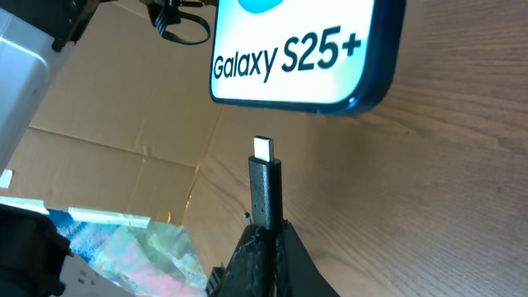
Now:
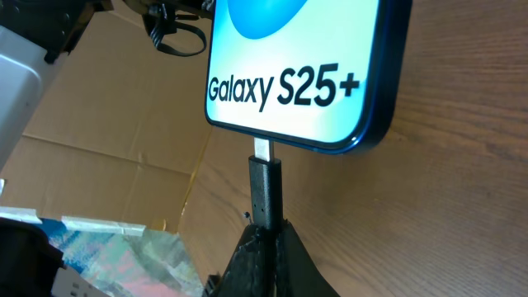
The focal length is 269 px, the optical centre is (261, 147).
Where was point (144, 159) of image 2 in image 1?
[149, 152]
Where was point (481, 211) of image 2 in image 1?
[490, 206]
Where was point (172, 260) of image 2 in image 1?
[177, 252]
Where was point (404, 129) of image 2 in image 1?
[412, 123]
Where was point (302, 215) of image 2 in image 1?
[307, 209]
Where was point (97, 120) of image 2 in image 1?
[103, 113]
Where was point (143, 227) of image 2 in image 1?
[148, 219]
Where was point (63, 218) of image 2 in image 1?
[69, 209]
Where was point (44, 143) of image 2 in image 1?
[51, 134]
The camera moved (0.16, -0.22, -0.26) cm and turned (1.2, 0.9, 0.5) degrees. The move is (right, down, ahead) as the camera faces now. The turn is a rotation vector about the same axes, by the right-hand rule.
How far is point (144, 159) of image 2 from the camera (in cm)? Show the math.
Same point in image 1: (149, 152)
Lens distortion: small
With the camera's turn undone = (149, 152) rotated by (-1.2, -0.9, -0.5) degrees = (144, 159)
Parallax in x = 144 - 144 = 0 px, too small to triangulate
Estimated depth: about 83.1 cm
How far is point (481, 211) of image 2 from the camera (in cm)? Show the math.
Same point in image 1: (490, 206)
Lens distortion: small
With the camera's turn undone = (490, 206) rotated by (-1.2, -0.9, -0.5) degrees = (484, 209)
Parallax in x = 484 - 481 = 3 px, too small to triangulate
Estimated depth: about 24.9 cm
